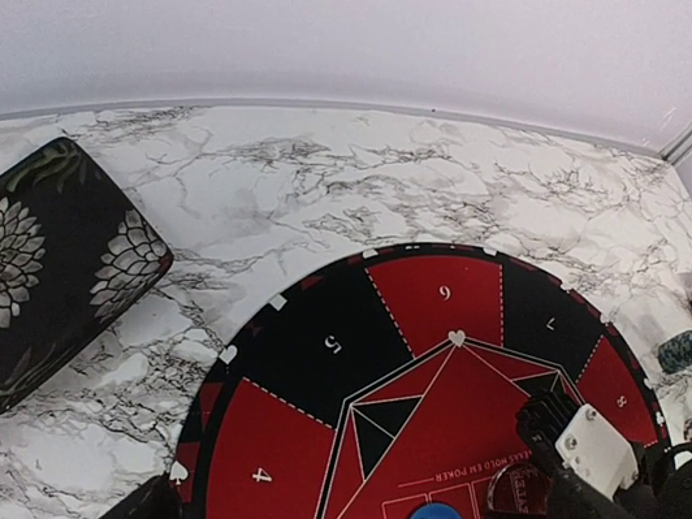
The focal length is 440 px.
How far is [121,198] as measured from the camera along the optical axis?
1.101 feet

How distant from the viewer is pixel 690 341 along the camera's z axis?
371 mm

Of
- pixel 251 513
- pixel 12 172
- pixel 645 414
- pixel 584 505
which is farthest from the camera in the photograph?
pixel 645 414

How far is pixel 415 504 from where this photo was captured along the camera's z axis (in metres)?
0.29

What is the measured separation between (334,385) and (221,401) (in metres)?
0.09

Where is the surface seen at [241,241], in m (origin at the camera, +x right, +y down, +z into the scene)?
(-0.089, -0.016, 0.369)

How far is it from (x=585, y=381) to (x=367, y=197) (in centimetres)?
28.3

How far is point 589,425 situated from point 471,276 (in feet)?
0.67

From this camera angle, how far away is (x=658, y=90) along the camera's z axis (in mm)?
551

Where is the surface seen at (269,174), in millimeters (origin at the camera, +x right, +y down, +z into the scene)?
(-73, -81, 412)

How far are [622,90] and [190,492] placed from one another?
73.5cm

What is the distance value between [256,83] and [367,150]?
0.15 m

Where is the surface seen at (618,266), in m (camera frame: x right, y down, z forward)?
(0.336, 0.005, 0.472)

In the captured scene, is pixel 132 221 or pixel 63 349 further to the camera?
pixel 132 221

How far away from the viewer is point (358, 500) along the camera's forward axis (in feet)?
0.92

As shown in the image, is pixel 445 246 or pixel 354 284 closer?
pixel 354 284

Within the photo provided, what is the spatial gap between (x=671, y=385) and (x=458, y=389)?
0.30 metres

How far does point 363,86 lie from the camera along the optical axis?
1.641 feet

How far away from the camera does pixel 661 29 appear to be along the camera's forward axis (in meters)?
0.44

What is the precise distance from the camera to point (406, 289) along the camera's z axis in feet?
1.25

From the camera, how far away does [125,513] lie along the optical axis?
0.234 feet

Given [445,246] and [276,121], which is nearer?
[445,246]

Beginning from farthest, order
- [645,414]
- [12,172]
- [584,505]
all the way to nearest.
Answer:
1. [645,414]
2. [12,172]
3. [584,505]
